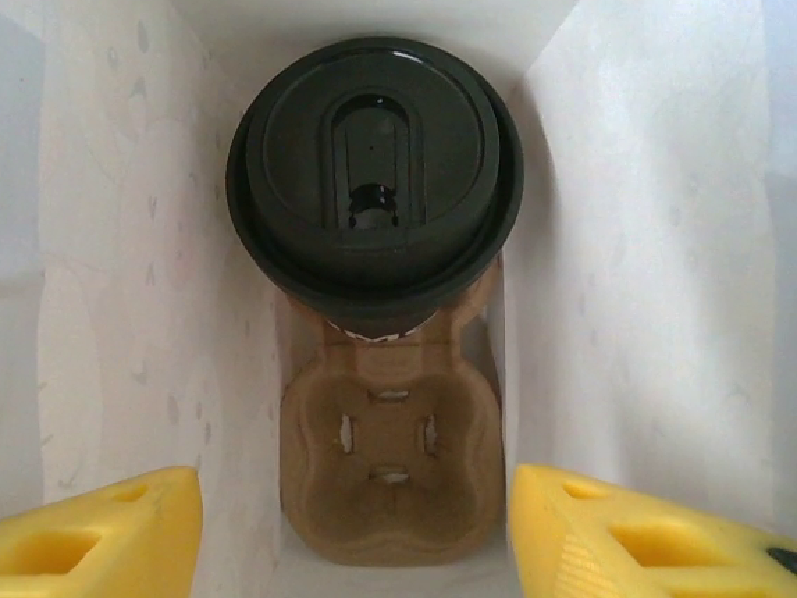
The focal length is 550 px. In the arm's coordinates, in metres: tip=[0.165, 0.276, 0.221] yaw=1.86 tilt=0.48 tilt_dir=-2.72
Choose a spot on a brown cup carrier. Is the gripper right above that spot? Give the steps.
Brown cup carrier: pixel (394, 466)
Spot straight below the gripper: (375, 366)
Gap right in the image ≈ 0.010 m
Gap up in the image ≈ -0.059 m
Image right, in the arm's axes = (cos(yaw), sin(yaw)) = (cos(1.86), sin(1.86)) = (-0.285, 0.958)
Image up, in the arm's axes = (-sin(yaw), cos(yaw)) = (-0.958, -0.285)
Move = gap right × image right + gap up × image up = 0.010 × (-0.285, 0.958) + (-0.059) × (-0.958, -0.285) = (0.054, 0.026) m
Goal = tip + move = (0.165, 0.276) + (0.054, 0.026) = (0.219, 0.302) m
Distance to move = √(0.054² + 0.026²) = 0.060 m
Lined up (within 0.02 m)? 0.060 ≥ 0.02, so no
